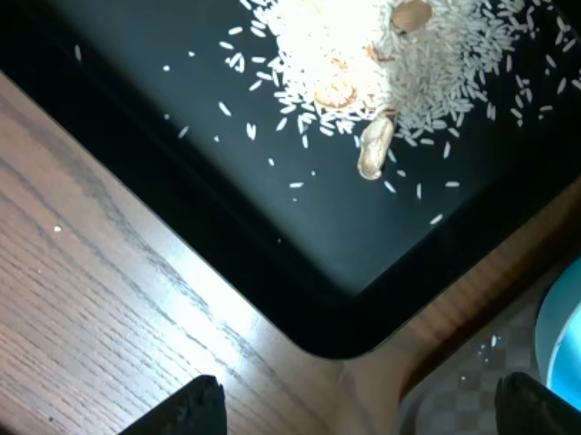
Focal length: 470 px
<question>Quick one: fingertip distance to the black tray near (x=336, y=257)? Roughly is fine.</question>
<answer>5 in.</answer>
